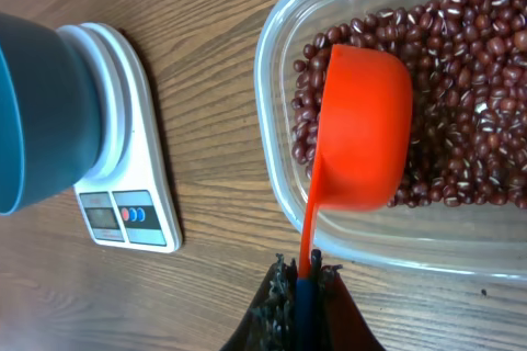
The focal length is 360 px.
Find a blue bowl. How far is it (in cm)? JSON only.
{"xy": [33, 105], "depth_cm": 24.1}
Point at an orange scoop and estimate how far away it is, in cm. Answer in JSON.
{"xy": [366, 101], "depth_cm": 11.9}
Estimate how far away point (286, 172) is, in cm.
16.1
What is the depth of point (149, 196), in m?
0.314
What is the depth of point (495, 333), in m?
0.189
